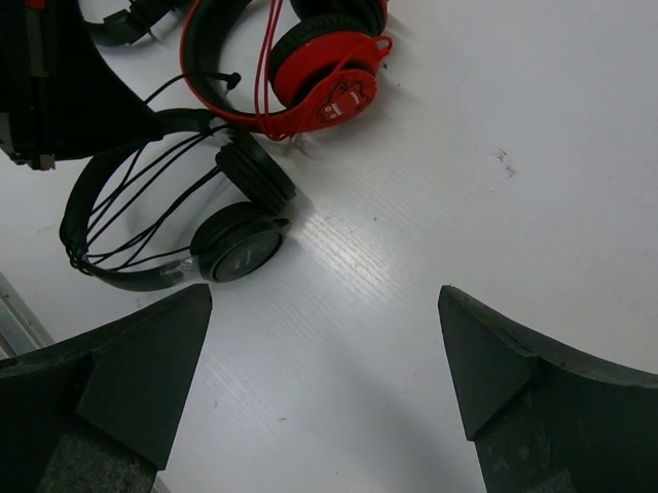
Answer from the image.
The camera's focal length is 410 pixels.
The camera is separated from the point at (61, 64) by 20.1 cm.
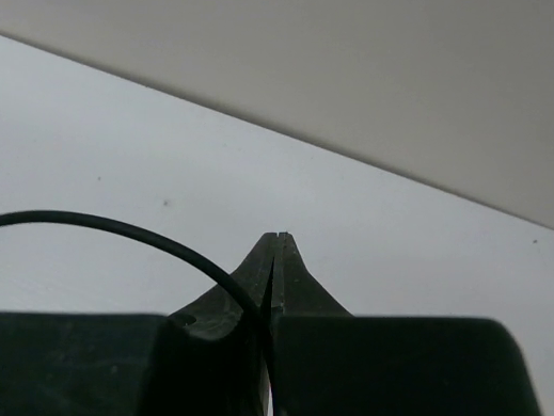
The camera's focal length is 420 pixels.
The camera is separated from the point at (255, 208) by 48.2 cm.
